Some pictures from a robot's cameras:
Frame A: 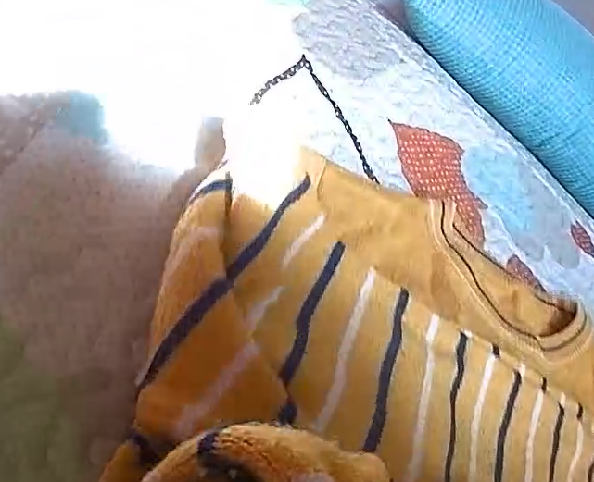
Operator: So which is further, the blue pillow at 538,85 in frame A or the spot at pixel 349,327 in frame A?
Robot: The blue pillow at 538,85 in frame A.
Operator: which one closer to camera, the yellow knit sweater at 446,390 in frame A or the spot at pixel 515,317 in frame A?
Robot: The yellow knit sweater at 446,390 in frame A.
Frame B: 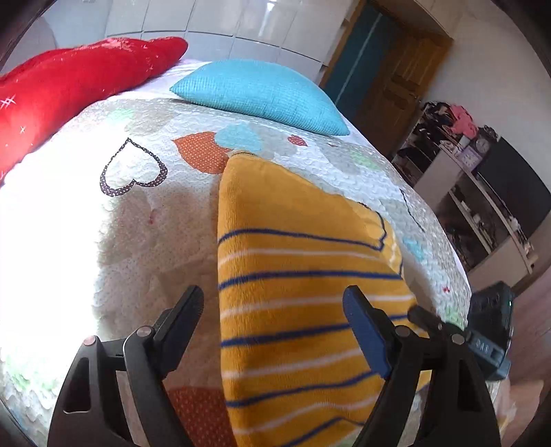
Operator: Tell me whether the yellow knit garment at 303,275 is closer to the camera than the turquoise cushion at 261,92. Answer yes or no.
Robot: Yes.
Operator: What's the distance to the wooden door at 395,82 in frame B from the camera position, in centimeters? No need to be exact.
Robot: Approx. 192 centimeters.
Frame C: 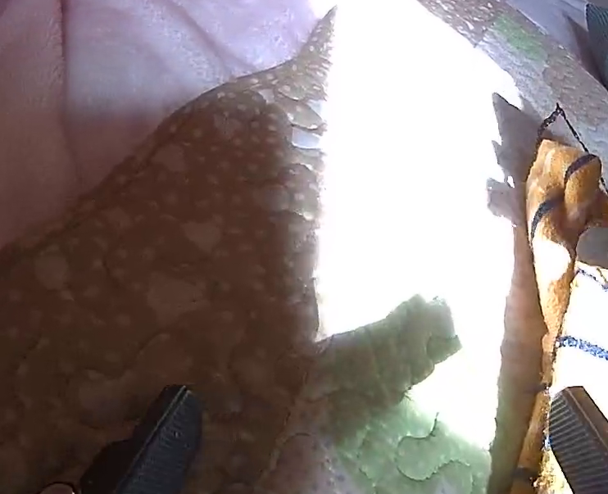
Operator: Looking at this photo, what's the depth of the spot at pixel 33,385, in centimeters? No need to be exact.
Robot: Approx. 11 centimeters.
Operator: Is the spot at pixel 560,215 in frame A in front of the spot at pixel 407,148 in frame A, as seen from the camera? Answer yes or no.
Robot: No.
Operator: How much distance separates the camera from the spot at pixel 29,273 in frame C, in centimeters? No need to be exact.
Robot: Approx. 12 centimeters.
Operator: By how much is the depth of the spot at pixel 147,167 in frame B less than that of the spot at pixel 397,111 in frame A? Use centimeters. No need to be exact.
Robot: 18 centimeters.
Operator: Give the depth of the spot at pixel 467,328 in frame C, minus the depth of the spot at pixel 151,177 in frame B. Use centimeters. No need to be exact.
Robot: -5 centimeters.
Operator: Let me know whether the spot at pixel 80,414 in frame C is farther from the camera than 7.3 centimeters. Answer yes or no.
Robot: Yes.
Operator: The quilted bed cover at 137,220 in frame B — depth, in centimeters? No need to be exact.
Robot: Approx. 20 centimeters.
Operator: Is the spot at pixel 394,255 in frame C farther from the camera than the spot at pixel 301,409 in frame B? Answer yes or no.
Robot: Yes.
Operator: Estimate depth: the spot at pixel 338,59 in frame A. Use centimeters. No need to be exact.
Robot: Approx. 42 centimeters.
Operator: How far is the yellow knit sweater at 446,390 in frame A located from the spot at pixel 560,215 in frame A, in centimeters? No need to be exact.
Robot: Approx. 33 centimeters.
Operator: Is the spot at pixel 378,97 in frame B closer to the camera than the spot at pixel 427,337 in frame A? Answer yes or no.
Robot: No.
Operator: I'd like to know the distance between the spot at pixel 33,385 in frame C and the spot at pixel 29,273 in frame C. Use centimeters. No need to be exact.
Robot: Approx. 3 centimeters.
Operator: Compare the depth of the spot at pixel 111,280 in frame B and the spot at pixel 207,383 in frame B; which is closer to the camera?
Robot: The spot at pixel 207,383 in frame B.
